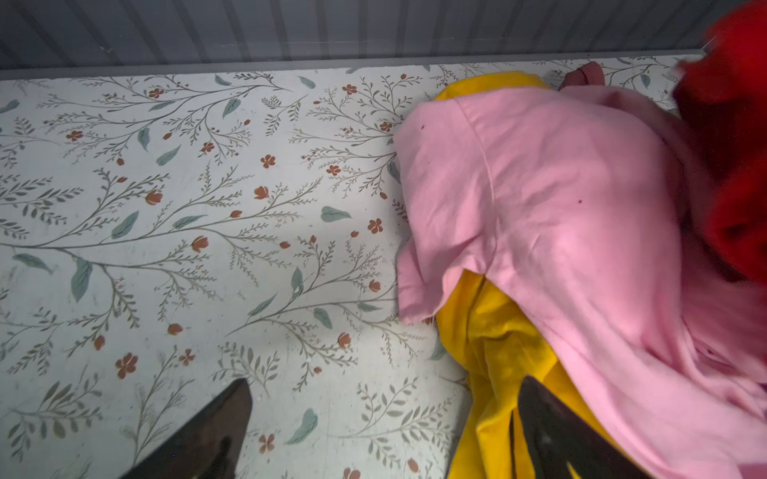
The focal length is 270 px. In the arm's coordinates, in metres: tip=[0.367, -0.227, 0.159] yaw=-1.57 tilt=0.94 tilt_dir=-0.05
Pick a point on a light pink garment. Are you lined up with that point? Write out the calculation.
Light pink garment: at (539, 175)
Where the gripper would land if lowered vertically: (368, 389)
Offset right in the image ~ 0.105 m
Offset up in the image ~ 0.115 m
Image right, in the arm's axes = (cos(yaw), sin(yaw)) = (cos(-1.57), sin(-1.57)) = (0.001, -1.000)
Image up, in the arm's axes = (-sin(yaw), cos(yaw)) = (1.000, 0.001)
Move = offset right * image right + offset up * image up = 0.105 * (0.001, -1.000) + 0.115 * (1.000, 0.001) = (0.115, -0.105) m
Goal = tip + move = (0.367, -0.227) + (0.115, -0.105) = (0.482, -0.332) m
Distance to move = sqrt(0.115**2 + (-0.105)**2) = 0.156 m
Lined up (within 0.02 m)? 0.156 >= 0.02, so no
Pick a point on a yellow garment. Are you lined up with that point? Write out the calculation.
Yellow garment: at (491, 338)
Where the gripper would land if lowered vertically: (368, 389)
Offset right in the image ~ 0.084 m
Offset up in the image ~ 0.030 m
Image right, in the arm's axes = (cos(yaw), sin(yaw)) = (cos(-1.57), sin(-1.57)) = (0.001, -1.000)
Image up, in the arm's axes = (-sin(yaw), cos(yaw)) = (1.000, 0.001)
Move = offset right * image right + offset up * image up = 0.084 * (0.001, -1.000) + 0.030 * (1.000, 0.001) = (0.030, -0.084) m
Goal = tip + move = (0.367, -0.227) + (0.030, -0.084) = (0.397, -0.311) m
Distance to move = sqrt(0.030**2 + (-0.084)**2) = 0.089 m
Lined up (within 0.02 m)? 0.089 >= 0.02, so no
